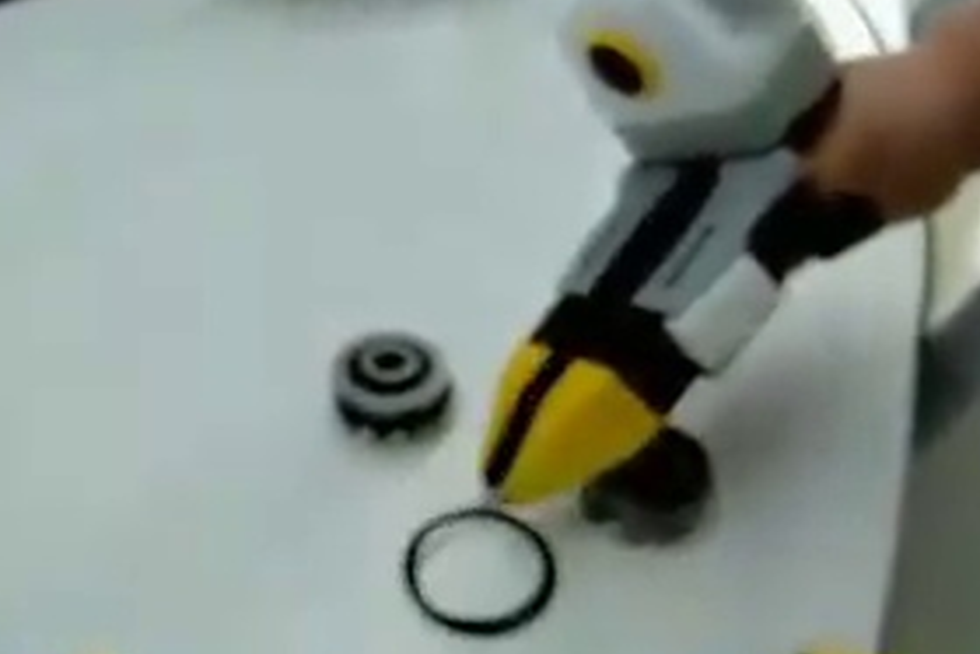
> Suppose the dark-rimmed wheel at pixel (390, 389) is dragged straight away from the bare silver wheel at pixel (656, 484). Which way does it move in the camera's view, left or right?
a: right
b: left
b
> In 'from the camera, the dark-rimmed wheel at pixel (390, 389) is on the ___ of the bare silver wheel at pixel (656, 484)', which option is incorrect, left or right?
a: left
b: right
b
